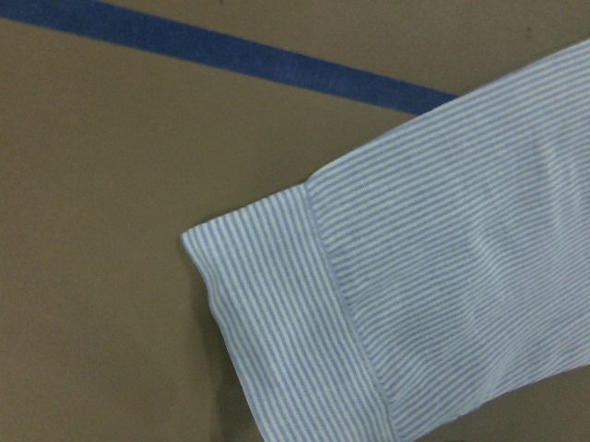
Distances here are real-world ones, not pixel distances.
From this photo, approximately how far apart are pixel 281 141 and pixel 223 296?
5.4cm

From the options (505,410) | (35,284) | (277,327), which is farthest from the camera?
(505,410)

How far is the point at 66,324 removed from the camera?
13.1 cm

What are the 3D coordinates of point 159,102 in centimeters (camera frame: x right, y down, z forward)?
(-4.0, -3.5, 12.4)

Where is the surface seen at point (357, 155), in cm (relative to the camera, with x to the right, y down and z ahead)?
(2.1, -2.3, 14.4)

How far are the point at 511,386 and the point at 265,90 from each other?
0.16 meters

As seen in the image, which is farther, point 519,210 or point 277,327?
point 519,210

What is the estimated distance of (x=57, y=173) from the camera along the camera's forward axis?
4.76 inches

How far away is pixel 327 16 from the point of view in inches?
5.21

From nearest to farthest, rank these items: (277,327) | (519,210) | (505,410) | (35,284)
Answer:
(35,284) < (277,327) < (519,210) < (505,410)

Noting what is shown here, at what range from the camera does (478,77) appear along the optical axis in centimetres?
15.2

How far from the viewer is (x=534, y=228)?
0.17 metres

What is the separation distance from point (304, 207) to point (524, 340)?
119 millimetres

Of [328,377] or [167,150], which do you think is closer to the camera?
[167,150]

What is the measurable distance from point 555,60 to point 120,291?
17.4cm

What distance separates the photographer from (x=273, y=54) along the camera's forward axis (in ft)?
0.43

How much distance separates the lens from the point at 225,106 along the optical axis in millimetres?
130

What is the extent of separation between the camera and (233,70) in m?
0.13

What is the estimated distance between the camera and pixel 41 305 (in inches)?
5.03

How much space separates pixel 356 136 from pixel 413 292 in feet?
0.21

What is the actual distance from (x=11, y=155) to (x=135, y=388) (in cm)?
8.2

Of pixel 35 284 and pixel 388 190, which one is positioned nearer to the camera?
pixel 35 284

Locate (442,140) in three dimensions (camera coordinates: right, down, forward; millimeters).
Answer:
(52, -29, 152)
